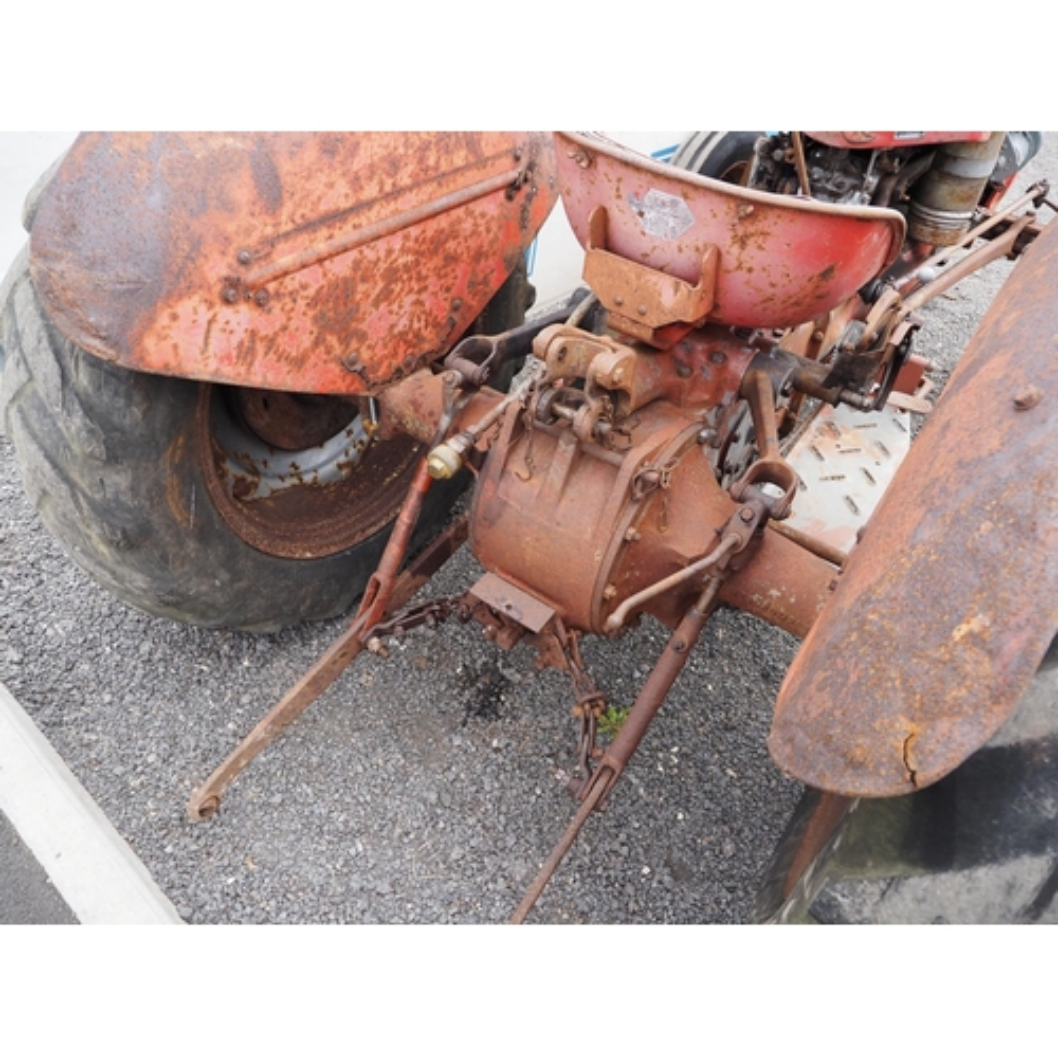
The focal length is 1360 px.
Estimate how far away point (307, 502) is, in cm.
246.6
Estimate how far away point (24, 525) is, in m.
2.63
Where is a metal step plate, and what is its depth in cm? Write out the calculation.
Pixel: (845, 470)
Edge pixels: (811, 534), (885, 407)
Size in pixels = √((885 - 811)² + (534 - 407)²) = 147 px
Physical size ≈ 31.5 cm
Depth = focal length × physical size / size in pixels = 1360 × 31.5 / 147 = 291.4 cm
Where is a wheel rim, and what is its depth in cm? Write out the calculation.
Pixel: (299, 470)
Edge pixels: (197, 434), (398, 504)
Size in pixels = √((398 - 197)² + (504 - 434)²) = 213 px
Physical size ≈ 38.0 cm
Depth = focal length × physical size / size in pixels = 1360 × 38.0 / 213 = 242.6 cm
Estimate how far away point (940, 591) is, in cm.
164.5
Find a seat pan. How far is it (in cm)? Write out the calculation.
Pixel: (728, 219)
Edge pixels: (559, 180), (872, 278)
Size in pixels = √((872 - 559)² + (278 - 180)²) = 328 px
Physical size ≈ 47.5 cm
Depth = focal length × physical size / size in pixels = 1360 × 47.5 / 328 = 197.0 cm
